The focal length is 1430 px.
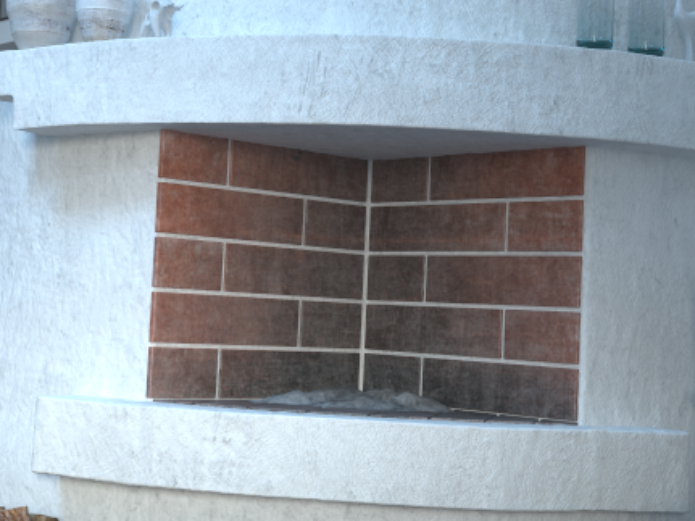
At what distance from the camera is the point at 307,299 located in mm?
4102

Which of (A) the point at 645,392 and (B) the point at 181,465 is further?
(A) the point at 645,392

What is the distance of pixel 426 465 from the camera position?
3486mm

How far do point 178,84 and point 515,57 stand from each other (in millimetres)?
846

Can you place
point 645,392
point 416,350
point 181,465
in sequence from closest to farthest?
1. point 181,465
2. point 645,392
3. point 416,350

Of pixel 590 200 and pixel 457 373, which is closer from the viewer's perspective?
pixel 590 200

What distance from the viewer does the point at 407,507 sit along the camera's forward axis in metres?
3.60

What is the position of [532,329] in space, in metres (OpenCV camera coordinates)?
(0.48, 0.18, 3.81)

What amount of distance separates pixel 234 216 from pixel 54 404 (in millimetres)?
701

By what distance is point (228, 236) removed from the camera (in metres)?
3.89

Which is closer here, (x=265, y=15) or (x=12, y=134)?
(x=265, y=15)

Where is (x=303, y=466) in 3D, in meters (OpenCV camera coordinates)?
(-0.11, 0.50, 3.49)

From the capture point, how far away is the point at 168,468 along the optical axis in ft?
11.7

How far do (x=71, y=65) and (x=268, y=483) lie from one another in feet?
3.99

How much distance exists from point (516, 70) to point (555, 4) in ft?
0.99

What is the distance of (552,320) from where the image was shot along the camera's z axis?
377 centimetres

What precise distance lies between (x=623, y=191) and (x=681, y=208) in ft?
0.67

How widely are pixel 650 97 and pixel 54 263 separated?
1670 millimetres

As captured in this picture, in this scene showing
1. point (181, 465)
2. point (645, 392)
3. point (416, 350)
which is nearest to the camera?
point (181, 465)

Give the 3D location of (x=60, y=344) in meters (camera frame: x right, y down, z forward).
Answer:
(-0.79, 0.23, 3.93)

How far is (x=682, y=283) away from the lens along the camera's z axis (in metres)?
3.87

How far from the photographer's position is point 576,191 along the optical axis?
3.74 m

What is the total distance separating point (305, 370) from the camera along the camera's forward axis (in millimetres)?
4088
